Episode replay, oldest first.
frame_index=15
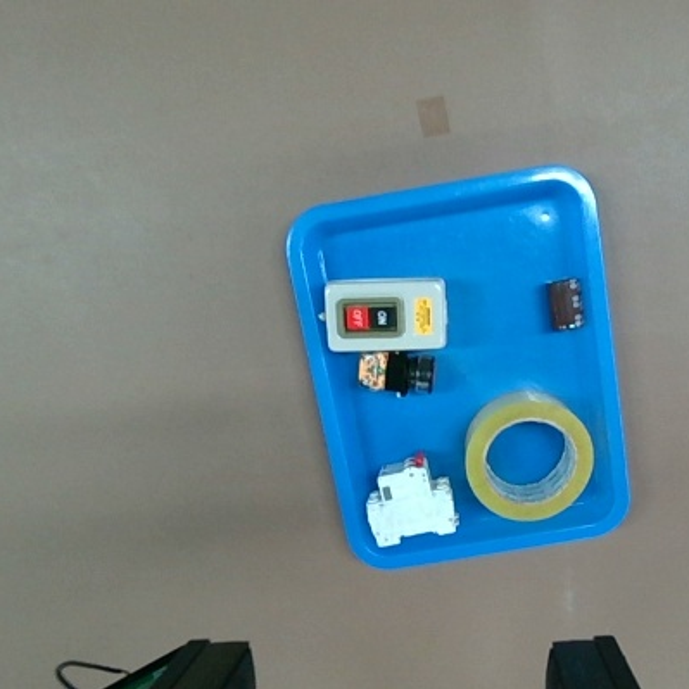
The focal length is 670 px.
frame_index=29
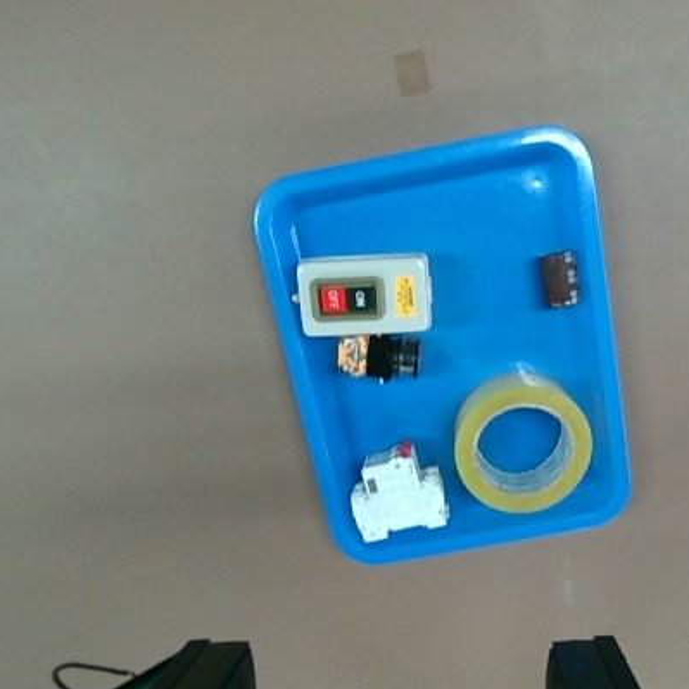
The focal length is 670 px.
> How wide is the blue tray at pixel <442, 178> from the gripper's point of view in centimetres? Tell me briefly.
26.5 cm wide.
